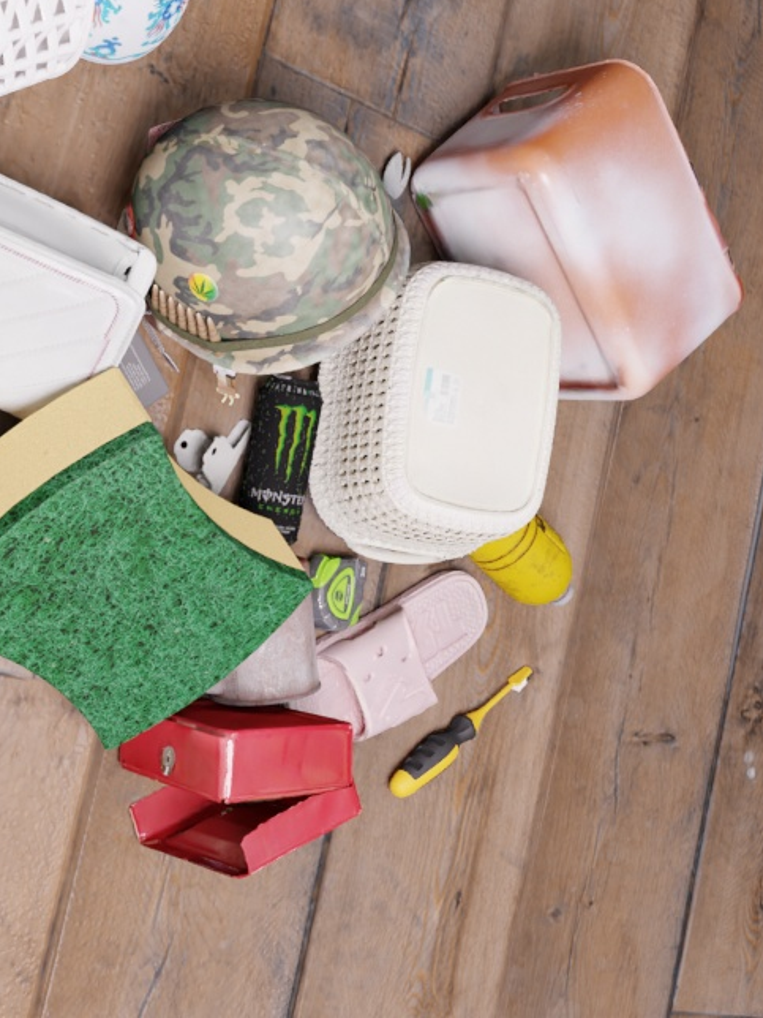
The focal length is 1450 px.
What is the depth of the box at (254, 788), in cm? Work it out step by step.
Endpoints: (130, 807), (361, 807)
Physical size ≈ 17.5 cm
Apparent size = 361 - 130 = 231 px
Depth = focal length * physical size / apparent size = 1450 * 17.5 / 231 = 109.8 cm
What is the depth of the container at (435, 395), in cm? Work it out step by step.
Endpoints: (433, 262), (433, 564)
Physical size ≈ 24.4 cm
Apparent size = 564 - 262 = 302 px
Depth = focal length * physical size / apparent size = 1450 * 24.4 / 302 = 117.2 cm
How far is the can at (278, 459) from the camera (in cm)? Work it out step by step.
Endpoints: (314, 381), (283, 536)
Physical size ≈ 12.7 cm
Apparent size = sqrt((314 - 283)^2 + (536 - 381)^2) = 158 px
Depth = focal length * physical size / apparent size = 1450 * 12.7 / 158 = 116.6 cm
